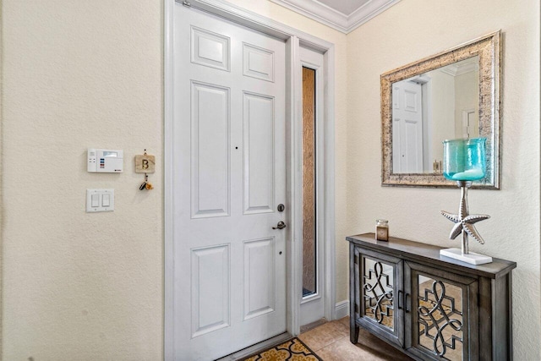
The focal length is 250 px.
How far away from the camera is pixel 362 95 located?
2.09 meters

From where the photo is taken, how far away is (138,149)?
1.36m

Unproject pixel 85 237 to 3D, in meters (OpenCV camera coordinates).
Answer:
(-0.91, 0.28, 1.24)

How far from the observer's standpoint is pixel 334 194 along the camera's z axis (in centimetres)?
211

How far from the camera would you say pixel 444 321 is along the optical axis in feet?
4.37

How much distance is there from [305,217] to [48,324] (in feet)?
5.40

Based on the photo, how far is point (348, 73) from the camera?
221cm

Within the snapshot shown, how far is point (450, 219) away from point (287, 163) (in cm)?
107

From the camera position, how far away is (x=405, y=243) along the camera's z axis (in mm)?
1662

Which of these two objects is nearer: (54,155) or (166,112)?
(54,155)

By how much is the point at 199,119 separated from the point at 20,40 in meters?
0.84

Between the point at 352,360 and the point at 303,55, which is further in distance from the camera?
the point at 303,55

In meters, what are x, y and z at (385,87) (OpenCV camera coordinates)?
(0.87, -0.71, 1.90)

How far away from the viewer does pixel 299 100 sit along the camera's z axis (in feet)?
6.30

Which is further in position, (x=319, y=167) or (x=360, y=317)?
(x=319, y=167)

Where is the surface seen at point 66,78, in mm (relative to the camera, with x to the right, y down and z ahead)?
(-978, -490, 1198)

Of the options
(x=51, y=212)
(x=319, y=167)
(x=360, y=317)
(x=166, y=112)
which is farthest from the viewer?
(x=319, y=167)

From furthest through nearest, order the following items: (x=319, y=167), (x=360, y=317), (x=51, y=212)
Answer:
1. (x=319, y=167)
2. (x=360, y=317)
3. (x=51, y=212)

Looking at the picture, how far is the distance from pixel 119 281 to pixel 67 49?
3.87 feet

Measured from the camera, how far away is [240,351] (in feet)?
5.65

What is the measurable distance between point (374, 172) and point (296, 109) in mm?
804

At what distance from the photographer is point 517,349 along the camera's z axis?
1.26m

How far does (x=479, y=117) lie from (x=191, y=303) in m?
2.00
